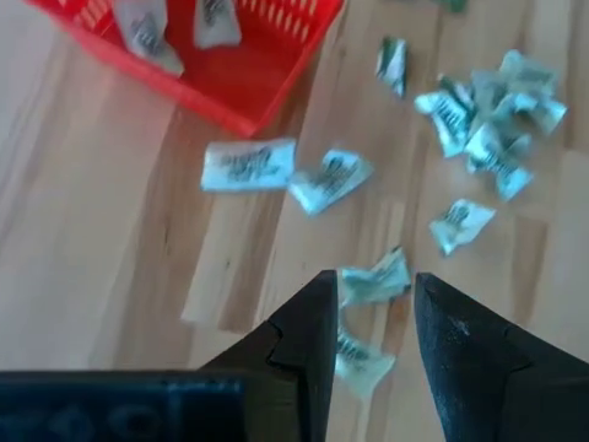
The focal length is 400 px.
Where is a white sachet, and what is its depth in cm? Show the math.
Pixel: (217, 31)
Opposite edges: (194, 24), (238, 24)
Apparent size = 238 - 194 = 44 px
True size ≈ 3.1 cm
Depth = focal length × true size / apparent size = 400 × 3.1 / 44 = 28.2 cm
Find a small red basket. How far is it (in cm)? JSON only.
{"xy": [237, 80], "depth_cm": 28.5}
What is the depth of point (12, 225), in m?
0.236
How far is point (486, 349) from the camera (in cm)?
7.0
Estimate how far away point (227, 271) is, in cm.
25.9
